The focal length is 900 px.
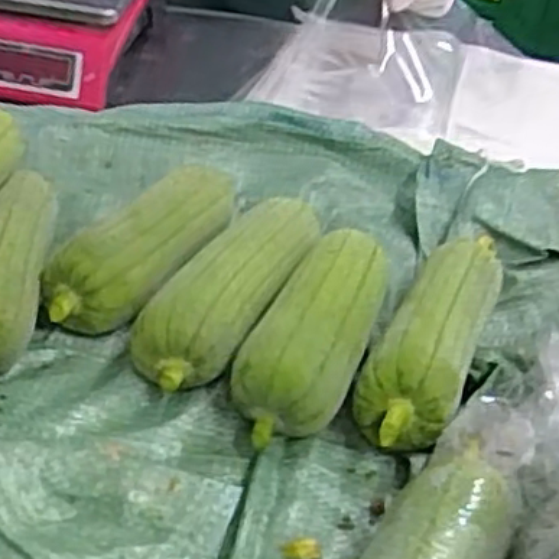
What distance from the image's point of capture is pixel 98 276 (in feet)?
1.884

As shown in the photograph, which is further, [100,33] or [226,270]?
[100,33]

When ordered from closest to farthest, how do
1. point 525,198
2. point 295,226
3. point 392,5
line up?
point 295,226, point 525,198, point 392,5

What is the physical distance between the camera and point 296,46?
103.7 cm

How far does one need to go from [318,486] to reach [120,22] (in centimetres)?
50.1

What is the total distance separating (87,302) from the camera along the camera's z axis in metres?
0.572

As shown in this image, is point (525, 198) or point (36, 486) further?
point (525, 198)

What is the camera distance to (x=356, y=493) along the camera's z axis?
0.518m

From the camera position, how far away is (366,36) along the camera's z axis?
1.065 m

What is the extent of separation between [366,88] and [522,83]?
0.199m

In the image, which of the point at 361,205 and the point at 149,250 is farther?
the point at 361,205

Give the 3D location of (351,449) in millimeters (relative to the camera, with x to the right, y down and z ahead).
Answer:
(43, 103, 548)

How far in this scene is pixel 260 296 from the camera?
584 millimetres

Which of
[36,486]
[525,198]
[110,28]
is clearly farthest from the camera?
[110,28]

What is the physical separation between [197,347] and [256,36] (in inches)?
25.63

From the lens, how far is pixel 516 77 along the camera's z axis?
105.4 centimetres

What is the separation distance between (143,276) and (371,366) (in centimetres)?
16.4

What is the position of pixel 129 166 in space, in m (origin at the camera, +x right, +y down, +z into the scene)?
(-0.130, -0.098, 0.773)

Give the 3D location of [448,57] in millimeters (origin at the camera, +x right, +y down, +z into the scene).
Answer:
(188, -248, 1019)

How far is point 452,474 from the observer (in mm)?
466

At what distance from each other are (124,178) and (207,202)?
129mm

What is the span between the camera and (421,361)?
527 millimetres

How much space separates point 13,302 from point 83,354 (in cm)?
7.3
